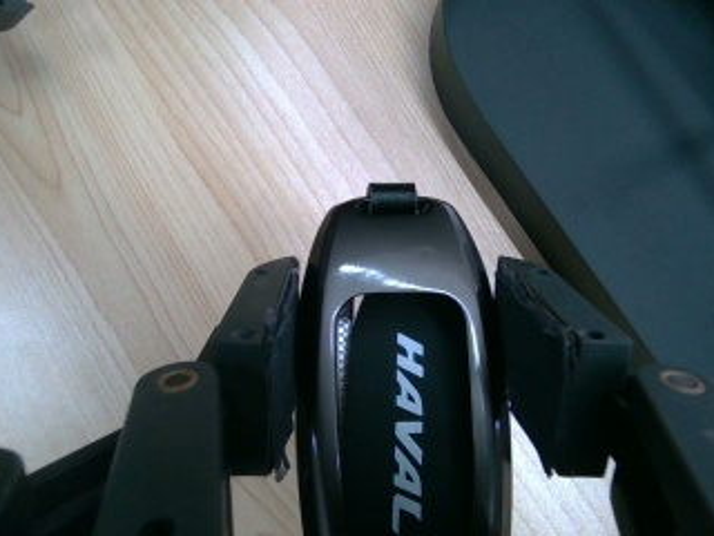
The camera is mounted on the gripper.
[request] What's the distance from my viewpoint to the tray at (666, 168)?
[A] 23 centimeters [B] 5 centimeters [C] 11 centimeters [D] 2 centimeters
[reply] A
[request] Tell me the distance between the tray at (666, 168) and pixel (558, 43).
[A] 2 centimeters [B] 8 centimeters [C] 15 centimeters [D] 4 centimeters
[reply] B
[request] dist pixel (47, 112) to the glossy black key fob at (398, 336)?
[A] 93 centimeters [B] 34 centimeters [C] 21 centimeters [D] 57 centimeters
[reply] C
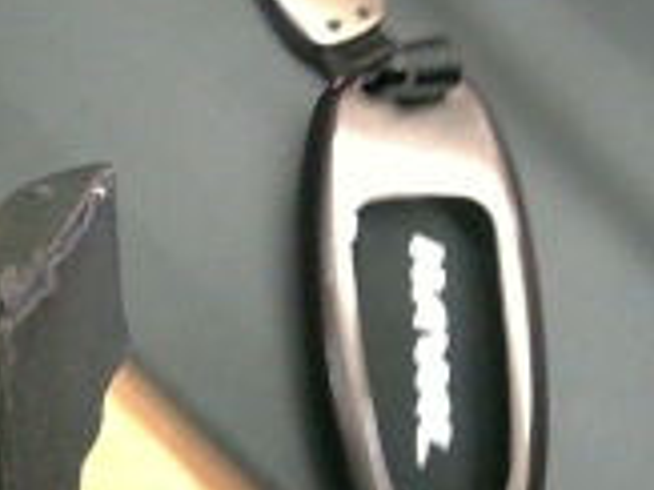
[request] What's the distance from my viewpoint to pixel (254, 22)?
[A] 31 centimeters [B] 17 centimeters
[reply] B
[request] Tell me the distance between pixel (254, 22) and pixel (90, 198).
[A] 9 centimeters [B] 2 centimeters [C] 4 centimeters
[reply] A
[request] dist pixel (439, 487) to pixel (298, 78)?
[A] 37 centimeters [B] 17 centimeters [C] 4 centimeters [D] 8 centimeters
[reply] D
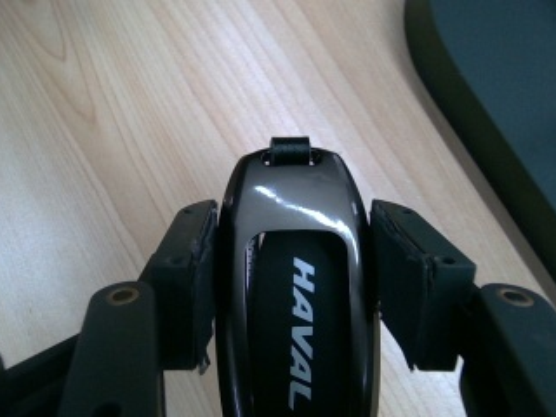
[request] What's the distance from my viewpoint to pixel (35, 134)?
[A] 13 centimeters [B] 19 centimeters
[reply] B
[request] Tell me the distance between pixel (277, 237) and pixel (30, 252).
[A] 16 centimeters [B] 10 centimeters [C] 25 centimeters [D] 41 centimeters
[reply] A
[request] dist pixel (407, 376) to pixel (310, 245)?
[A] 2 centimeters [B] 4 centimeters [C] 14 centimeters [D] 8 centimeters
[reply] C
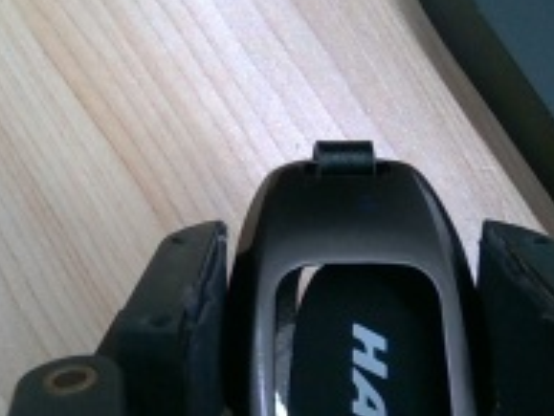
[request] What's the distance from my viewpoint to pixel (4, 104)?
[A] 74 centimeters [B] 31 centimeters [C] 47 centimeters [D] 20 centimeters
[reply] D
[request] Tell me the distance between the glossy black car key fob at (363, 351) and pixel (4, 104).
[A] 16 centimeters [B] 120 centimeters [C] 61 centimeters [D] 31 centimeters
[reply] A
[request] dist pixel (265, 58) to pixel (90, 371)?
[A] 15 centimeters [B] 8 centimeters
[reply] A
